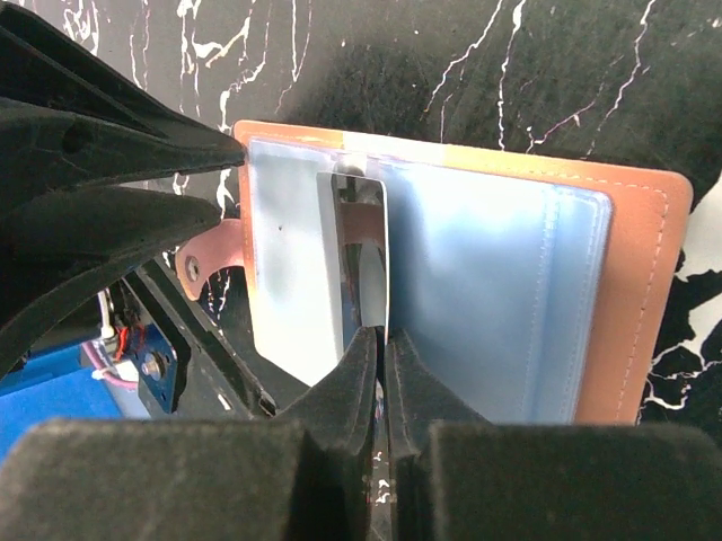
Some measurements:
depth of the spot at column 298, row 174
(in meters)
approximately 0.169 meters

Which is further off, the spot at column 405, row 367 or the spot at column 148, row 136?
the spot at column 148, row 136

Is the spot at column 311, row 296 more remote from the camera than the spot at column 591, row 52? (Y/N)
Y

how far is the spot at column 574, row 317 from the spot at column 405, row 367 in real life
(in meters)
approximately 0.043 meters

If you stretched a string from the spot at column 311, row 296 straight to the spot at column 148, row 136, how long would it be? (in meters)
approximately 0.074 meters

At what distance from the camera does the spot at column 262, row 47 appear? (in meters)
approximately 0.179 meters

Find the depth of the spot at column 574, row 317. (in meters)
approximately 0.113 meters

